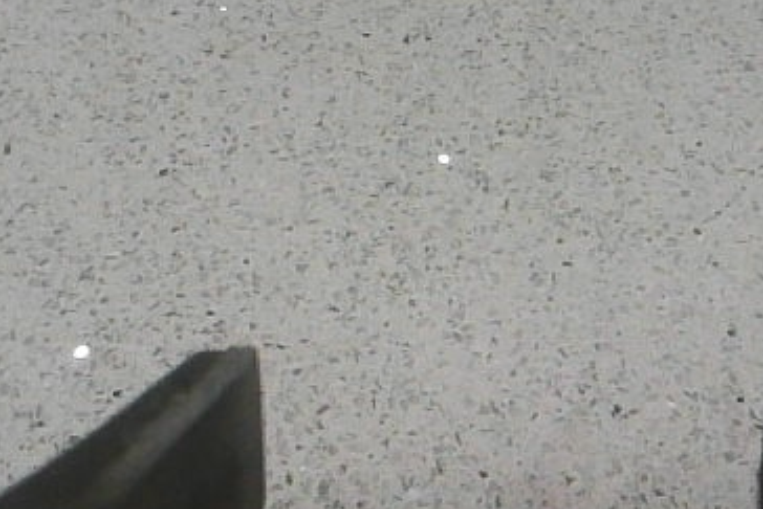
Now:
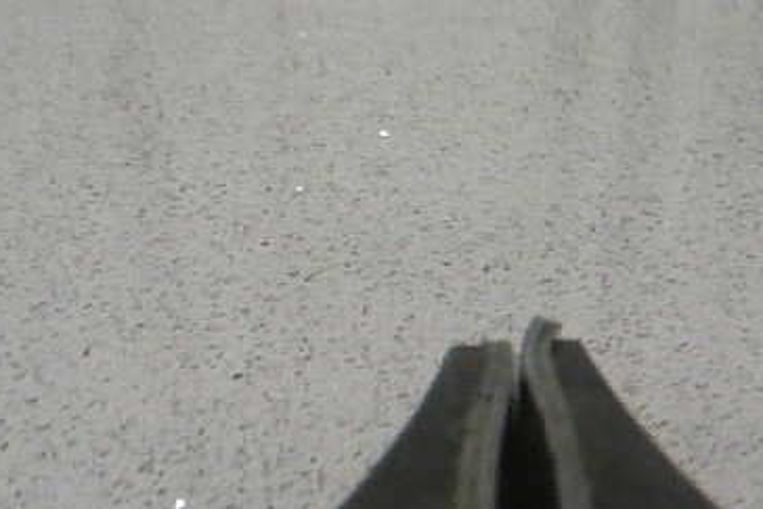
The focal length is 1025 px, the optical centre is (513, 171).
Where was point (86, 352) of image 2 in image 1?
[8, 149]
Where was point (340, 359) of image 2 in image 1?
[264, 150]
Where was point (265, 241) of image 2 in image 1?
[174, 10]
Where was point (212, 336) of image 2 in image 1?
[132, 126]
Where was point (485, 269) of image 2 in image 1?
[405, 39]
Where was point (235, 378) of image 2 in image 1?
[162, 174]
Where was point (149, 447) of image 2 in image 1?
[86, 252]
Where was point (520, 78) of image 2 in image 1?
out of view
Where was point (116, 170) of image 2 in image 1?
out of view
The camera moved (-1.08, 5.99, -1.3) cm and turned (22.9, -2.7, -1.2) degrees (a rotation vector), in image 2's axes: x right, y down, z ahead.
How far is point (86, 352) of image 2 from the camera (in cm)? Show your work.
Same point in image 1: (8, 149)
Lens distortion: small
Without the rotation = (8, 149) rotated by (-22.9, 2.7, 1.2) degrees = (29, 563)
Parallax in y = 563 - 352 = 211 px
Pixels from centre = 563 - 171 = 392 px
Depth = (focal length · move down - pixels from centre · move ahead) / parallax = (1025 · 5.99 - 392 · (-1.3)) / 211 = (6139.75 - (-509.6)) / 211 = 6649.35 / 211 = 31.5 cm
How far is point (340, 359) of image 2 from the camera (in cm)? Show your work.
Same point in image 1: (264, 150)
Lens distortion: small
Without the rotation = (264, 150) rotated by (-22.9, 2.7, 1.2) degrees = (295, 572)
Parallax in y = 572 - 359 = 213 px
Pixels from centre = 572 - 171 = 401 px
Depth = (focal length · move down - pixels from centre · move ahead) / parallax = (1025 · 5.99 - 401 · (-1.3)) / 213 = (6139.75 - (-521.3)) / 213 = 6661.05 / 213 = 31.3 cm
